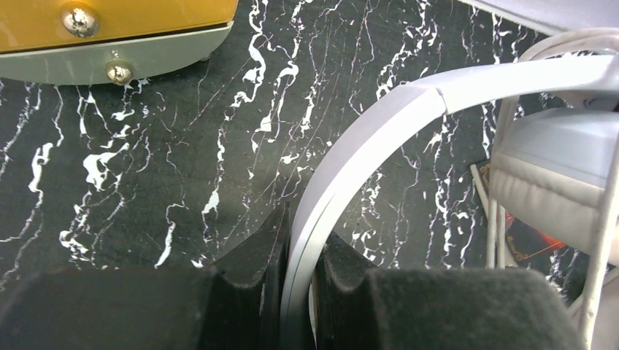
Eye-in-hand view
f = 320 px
how much further back is point (508, 230) compared to point (258, 260)
In inches, please.
~13.1 inches

What's the distance from my viewpoint to point (68, 169)? In inches, please.
~12.9 inches

How far is point (117, 29) located from point (352, 54)? In inches, please.
~10.6 inches

